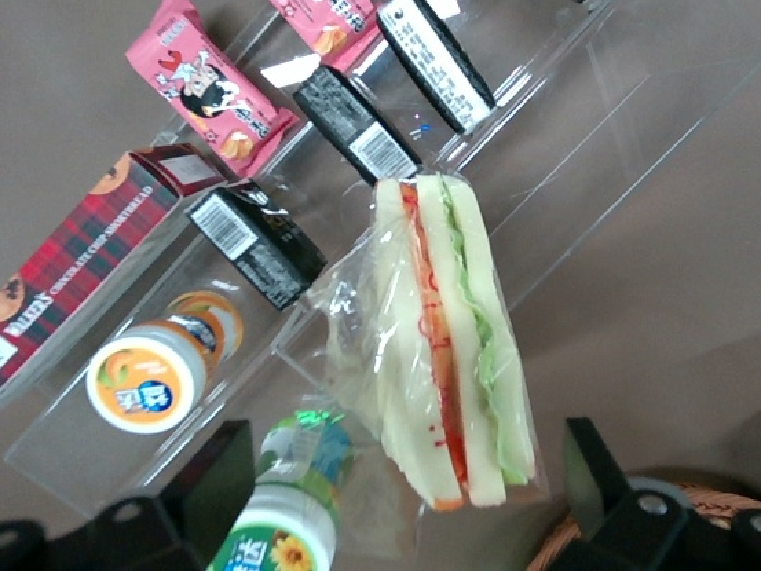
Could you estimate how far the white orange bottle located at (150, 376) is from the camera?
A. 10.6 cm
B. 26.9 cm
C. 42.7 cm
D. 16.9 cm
B

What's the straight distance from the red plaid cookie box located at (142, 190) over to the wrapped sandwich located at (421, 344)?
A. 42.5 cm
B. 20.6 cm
B

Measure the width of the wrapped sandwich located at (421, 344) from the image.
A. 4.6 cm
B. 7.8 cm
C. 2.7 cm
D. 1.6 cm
B

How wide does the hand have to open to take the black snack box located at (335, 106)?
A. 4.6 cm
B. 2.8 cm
B

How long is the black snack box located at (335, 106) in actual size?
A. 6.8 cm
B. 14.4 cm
A

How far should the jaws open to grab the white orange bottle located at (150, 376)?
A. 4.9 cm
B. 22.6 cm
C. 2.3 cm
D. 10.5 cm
A

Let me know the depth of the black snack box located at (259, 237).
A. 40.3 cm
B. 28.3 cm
B

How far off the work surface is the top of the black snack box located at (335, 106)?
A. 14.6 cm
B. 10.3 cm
A

